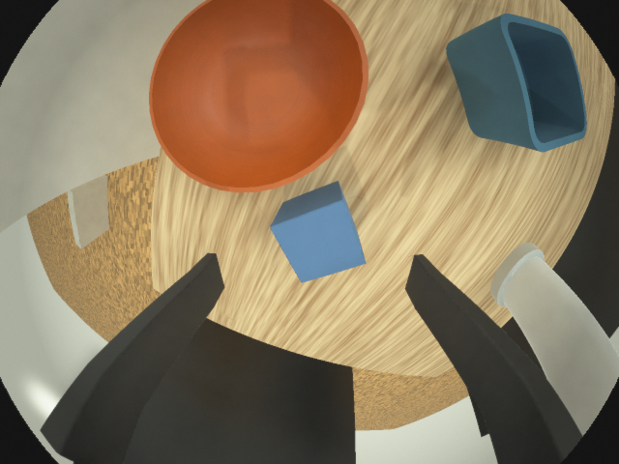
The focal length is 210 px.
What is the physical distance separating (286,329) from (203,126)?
0.226 meters

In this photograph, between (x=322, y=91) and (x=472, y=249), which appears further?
(x=472, y=249)

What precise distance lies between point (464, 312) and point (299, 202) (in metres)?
0.116

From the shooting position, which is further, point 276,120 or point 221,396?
point 221,396

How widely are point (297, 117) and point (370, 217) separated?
9.4 cm

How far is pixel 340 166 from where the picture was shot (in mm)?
147

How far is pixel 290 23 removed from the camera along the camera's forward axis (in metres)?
0.087

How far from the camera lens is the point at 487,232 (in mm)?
160

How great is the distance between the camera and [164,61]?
80 mm

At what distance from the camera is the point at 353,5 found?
3.42 inches

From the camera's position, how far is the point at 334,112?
11.0 centimetres

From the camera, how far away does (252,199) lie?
163 mm

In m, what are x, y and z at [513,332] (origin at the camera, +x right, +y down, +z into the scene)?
(0.451, 0.222, 0.277)

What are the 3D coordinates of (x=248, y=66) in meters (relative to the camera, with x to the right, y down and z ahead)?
(-0.043, -0.115, 0.112)

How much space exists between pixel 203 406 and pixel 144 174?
1.140 meters

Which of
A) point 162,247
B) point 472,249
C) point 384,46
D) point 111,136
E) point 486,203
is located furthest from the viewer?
point 111,136

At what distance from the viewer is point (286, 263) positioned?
190 mm
